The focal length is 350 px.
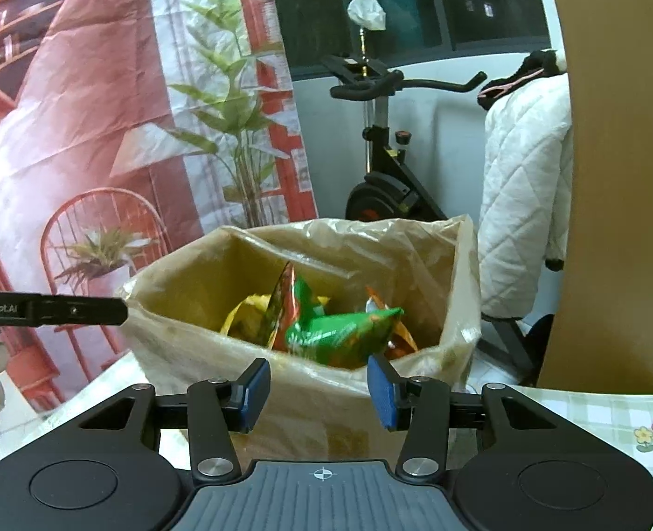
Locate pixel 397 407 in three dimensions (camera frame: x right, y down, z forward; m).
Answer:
(0.020, 0.039, 0.090)

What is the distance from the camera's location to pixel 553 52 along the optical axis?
545 mm

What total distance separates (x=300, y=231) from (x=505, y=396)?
0.35 meters

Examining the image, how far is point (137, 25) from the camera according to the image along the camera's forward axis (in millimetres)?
729

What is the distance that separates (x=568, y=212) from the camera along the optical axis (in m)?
0.61

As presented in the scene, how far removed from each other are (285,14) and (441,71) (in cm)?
84.1

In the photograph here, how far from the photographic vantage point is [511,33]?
945 mm

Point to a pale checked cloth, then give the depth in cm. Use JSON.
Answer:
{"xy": [615, 423], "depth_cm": 27.0}

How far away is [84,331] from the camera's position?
0.90 m

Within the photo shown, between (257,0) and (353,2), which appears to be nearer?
(257,0)

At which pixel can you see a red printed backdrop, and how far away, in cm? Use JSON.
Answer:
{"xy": [78, 120], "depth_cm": 73.7}

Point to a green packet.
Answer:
[339,330]

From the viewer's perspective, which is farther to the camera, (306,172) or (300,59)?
(300,59)

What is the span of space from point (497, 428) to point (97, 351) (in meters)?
1.19

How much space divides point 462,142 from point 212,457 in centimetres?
143.9

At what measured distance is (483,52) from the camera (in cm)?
109.3

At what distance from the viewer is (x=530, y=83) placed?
0.59 m

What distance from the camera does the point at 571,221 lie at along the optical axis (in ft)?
1.50

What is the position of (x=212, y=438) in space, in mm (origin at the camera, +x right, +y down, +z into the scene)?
(-24, 36, 65)

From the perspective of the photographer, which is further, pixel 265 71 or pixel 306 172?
pixel 306 172
